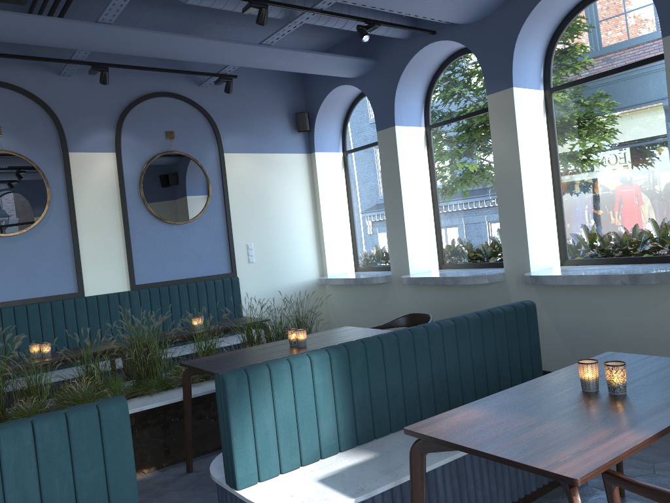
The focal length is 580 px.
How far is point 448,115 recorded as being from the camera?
6.53 metres

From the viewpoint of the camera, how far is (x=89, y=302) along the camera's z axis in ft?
20.0

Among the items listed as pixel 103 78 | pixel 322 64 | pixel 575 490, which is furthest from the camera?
pixel 322 64

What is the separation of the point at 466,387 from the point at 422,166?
3873 millimetres

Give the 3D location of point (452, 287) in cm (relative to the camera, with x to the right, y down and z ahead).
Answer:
(123, 38, 606)

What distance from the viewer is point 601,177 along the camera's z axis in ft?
17.0

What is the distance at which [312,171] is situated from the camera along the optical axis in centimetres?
793

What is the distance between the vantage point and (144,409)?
3.97m

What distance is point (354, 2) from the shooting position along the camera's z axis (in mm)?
4856

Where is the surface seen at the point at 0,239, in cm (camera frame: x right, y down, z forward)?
(-329, -12, 571)

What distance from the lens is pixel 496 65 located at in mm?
5360

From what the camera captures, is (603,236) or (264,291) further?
(264,291)

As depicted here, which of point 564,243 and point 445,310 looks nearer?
point 564,243

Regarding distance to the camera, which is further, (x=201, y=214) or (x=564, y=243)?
(x=201, y=214)

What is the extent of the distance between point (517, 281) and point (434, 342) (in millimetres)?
2509

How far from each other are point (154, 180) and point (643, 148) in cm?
497

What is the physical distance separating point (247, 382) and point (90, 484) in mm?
709

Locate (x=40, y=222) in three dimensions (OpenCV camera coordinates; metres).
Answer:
(-3.01, -0.30, 5.92)

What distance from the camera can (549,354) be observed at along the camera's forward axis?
5.20 m

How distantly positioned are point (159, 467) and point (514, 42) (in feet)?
14.9

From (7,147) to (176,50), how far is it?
200 cm

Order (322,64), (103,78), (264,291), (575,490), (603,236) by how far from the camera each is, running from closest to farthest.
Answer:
(575,490)
(603,236)
(103,78)
(322,64)
(264,291)

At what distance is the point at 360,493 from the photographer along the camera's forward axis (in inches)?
91.5
